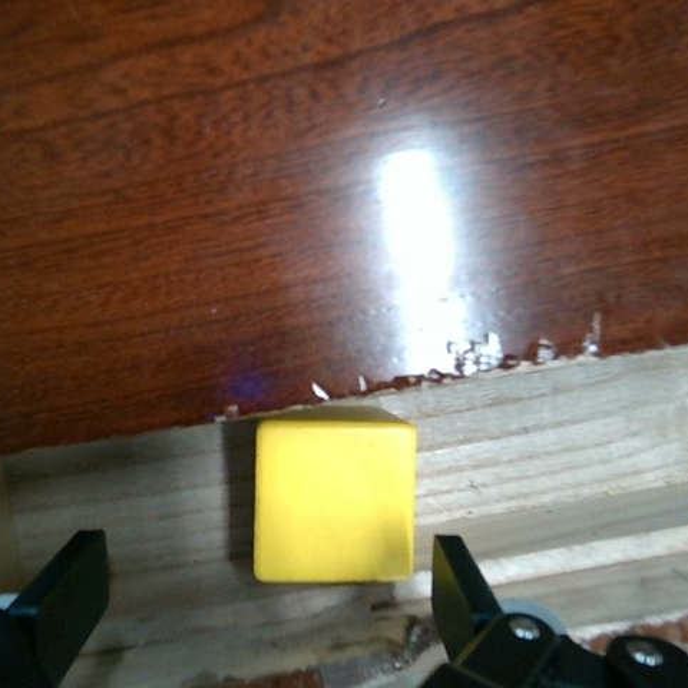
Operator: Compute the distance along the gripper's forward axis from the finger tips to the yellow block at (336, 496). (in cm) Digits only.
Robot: 0.9
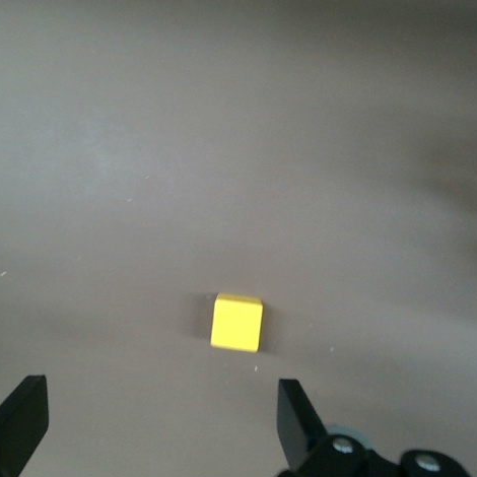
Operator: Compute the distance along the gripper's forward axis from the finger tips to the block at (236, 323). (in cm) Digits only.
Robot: 23.9
